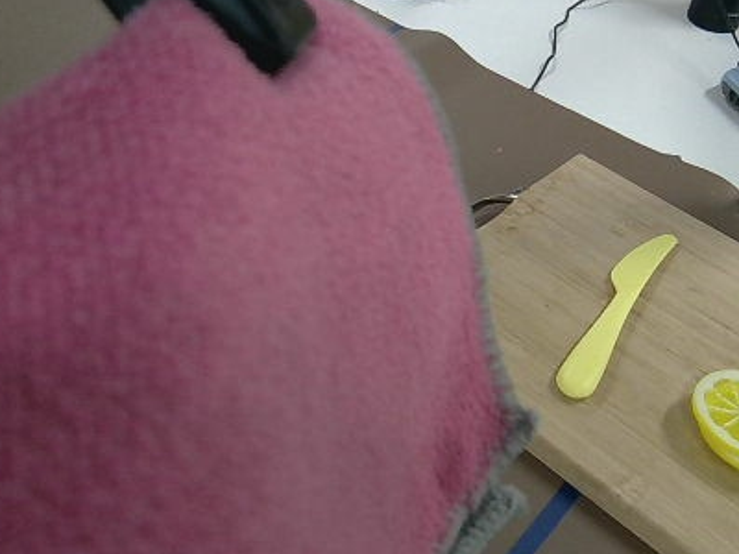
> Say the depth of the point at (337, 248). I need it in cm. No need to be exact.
Approx. 12 centimeters
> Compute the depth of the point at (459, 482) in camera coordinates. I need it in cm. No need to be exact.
Approx. 16 centimeters
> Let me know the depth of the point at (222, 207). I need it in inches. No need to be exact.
Approx. 4 inches
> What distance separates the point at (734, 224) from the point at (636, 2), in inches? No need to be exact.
Approx. 25 inches
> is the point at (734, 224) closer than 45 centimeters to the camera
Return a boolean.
False
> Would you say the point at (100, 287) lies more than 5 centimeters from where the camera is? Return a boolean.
True
